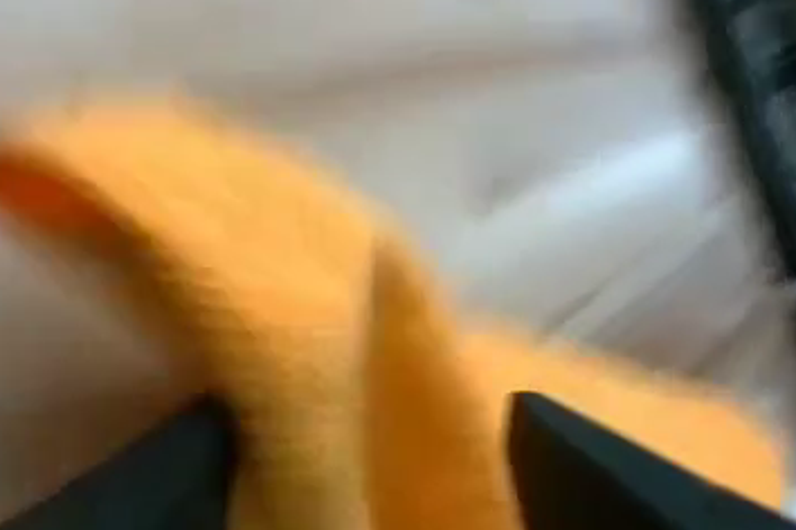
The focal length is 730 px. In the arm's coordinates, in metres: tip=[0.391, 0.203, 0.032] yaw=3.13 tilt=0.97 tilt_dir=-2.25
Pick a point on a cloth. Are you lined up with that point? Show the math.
Cloth: at (293, 272)
Spot straight below the gripper: (355, 432)
Offset right in the image ≈ -0.012 m
Offset up in the image ≈ 0.024 m
Image right, in the arm's axes = (cos(yaw), sin(yaw)) = (cos(3.13), sin(3.13)) = (-1.000, 0.012)
Image up, in the arm's axes = (-sin(yaw), cos(yaw)) = (-0.012, -1.000)
Move = offset right · image right + offset up · image up = -0.012 · (-1.000, 0.012) + 0.024 · (-0.012, -1.000) = (0.012, -0.024) m
Target = tip + move = (0.391, 0.203) + (0.012, -0.024) = (0.403, 0.179) m
Length of the move = √(0.012² + (-0.024)²) = 0.027 m
Lined up (within 0.02 m)? 0.027 ≥ 0.02, so no
